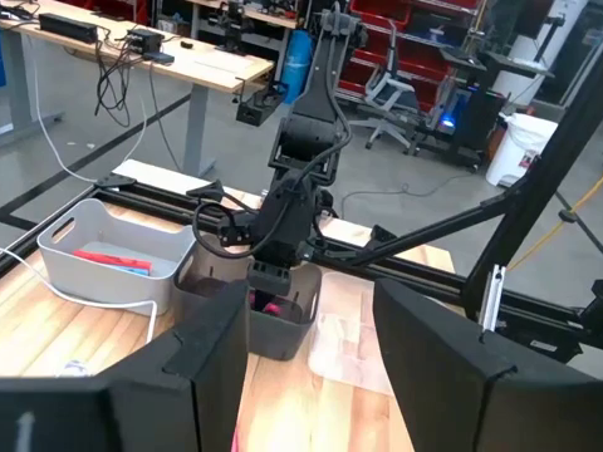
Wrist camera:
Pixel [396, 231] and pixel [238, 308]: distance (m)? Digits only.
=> 2.71
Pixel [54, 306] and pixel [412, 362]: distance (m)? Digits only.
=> 0.59
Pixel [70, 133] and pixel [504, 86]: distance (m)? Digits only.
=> 3.70
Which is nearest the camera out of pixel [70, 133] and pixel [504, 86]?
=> pixel [70, 133]
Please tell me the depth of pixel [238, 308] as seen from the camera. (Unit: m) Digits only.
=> 0.09
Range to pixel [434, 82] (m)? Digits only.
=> 3.97
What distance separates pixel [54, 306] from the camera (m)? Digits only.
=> 0.54
